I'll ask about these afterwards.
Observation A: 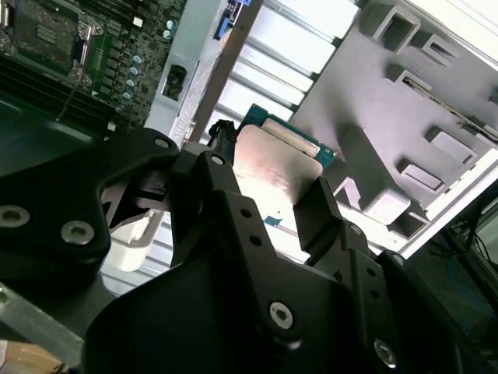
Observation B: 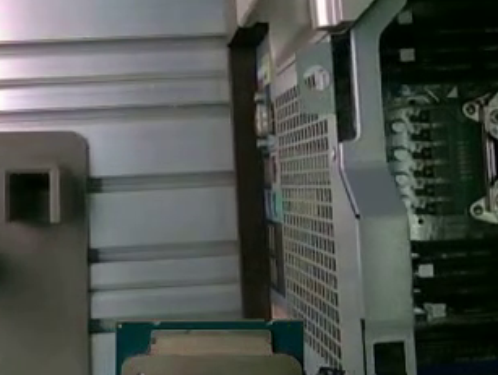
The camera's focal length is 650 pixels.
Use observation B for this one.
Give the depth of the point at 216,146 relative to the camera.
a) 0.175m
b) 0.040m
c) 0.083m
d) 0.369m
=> d)
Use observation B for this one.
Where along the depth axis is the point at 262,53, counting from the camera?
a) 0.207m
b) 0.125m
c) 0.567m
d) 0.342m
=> d)
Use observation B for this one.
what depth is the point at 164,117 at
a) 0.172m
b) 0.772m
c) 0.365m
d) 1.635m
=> c)
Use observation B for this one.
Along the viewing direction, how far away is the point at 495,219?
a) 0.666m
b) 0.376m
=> b)
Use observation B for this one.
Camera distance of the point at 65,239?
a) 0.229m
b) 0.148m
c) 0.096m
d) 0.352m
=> d)
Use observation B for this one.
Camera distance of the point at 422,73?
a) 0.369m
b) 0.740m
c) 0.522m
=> a)
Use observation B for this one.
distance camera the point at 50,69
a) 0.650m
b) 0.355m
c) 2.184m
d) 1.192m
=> b)
